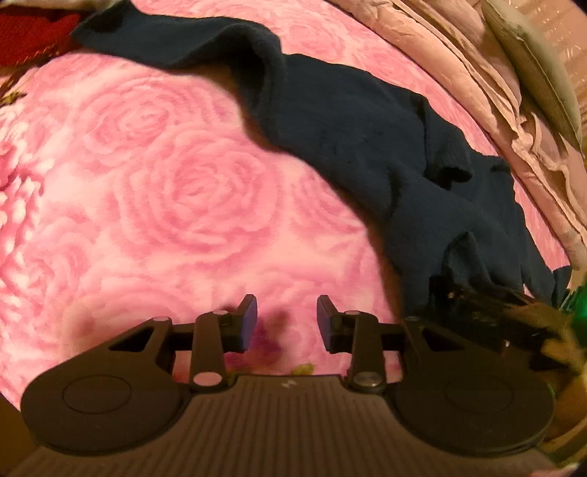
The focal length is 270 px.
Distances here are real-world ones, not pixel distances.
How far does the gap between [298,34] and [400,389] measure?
429 millimetres

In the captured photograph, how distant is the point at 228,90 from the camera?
0.789 ft

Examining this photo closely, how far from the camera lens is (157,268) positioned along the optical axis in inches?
6.74

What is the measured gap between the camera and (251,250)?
7.98 inches

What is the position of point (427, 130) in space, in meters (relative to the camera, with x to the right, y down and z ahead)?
(0.204, -0.149, 0.341)

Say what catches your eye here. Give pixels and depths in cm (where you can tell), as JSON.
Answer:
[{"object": "beige-pink quilt", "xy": [477, 69], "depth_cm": 38.9}, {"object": "dark navy sweater", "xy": [360, 139], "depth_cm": 27.9}, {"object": "grey-green pillow", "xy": [531, 62]}, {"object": "pink rose-patterned bed cover", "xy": [176, 191], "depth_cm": 19.2}]

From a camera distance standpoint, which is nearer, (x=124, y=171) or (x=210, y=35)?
(x=124, y=171)

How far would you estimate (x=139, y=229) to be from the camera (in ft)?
0.57

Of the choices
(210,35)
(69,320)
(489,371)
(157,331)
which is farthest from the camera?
(210,35)

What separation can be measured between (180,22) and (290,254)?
0.30 metres

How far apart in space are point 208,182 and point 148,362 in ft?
0.53

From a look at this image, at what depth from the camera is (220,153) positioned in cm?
21.6

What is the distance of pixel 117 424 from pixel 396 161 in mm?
305

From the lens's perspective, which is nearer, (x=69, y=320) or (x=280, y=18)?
(x=69, y=320)

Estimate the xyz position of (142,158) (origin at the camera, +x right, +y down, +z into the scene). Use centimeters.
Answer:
(-11.5, -5.8, 18.8)

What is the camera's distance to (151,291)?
0.540 feet

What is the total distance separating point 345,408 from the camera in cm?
5.1

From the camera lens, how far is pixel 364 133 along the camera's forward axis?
0.29 metres
